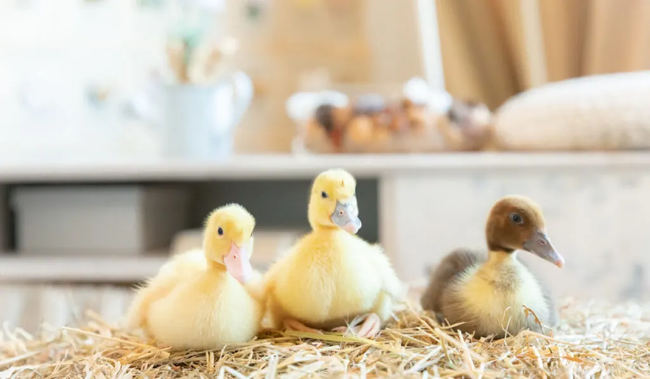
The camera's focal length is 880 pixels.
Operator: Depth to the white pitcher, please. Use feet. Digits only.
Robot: 4.0
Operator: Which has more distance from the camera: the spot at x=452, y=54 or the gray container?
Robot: spot at x=452, y=54
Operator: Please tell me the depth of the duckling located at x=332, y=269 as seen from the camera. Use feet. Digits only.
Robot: 2.0
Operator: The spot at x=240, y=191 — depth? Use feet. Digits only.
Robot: 4.9
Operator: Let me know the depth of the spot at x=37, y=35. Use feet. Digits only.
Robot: 4.9
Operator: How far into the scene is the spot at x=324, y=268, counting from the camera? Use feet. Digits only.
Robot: 2.0
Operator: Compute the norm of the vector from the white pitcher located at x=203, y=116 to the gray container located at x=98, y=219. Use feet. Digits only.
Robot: 0.7
